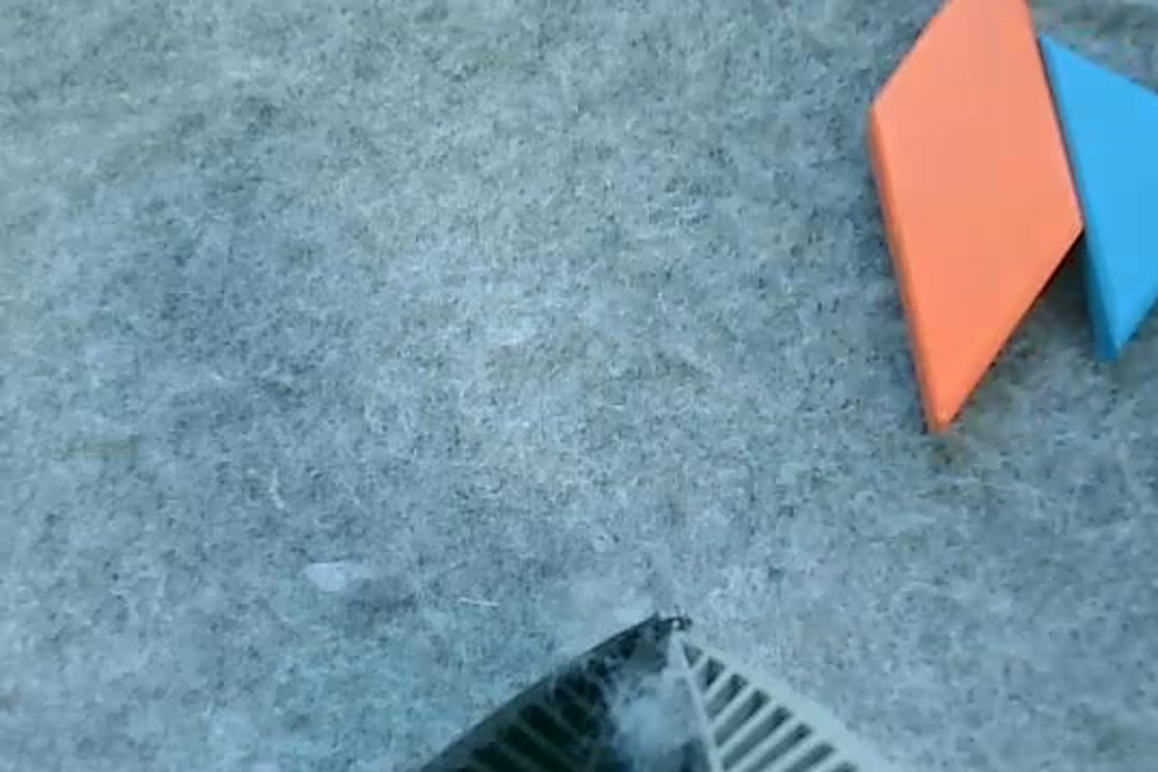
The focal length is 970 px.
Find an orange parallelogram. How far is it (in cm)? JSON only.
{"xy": [971, 167], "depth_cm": 13.5}
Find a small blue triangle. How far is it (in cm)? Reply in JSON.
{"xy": [1156, 171], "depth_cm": 13.1}
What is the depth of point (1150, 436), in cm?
13.5
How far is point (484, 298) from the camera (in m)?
0.155
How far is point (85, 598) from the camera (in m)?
0.158
